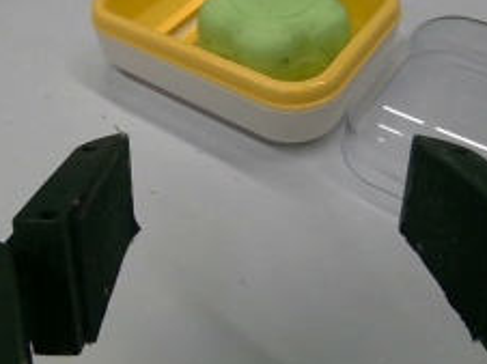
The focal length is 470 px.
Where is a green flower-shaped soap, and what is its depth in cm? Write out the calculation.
Position in the image: (274, 22)
Endpoints: (199, 21), (349, 27)
Apparent size = √((349 − 199)² + (27 − 21)²) = 150 px
Physical size ≈ 6.2 cm
Distance from the camera = focal length × physical size ÷ apparent size = 470 × 6.2 ÷ 150 = 19.4 cm
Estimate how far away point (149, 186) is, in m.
0.195
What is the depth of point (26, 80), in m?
0.246
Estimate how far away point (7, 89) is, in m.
0.243
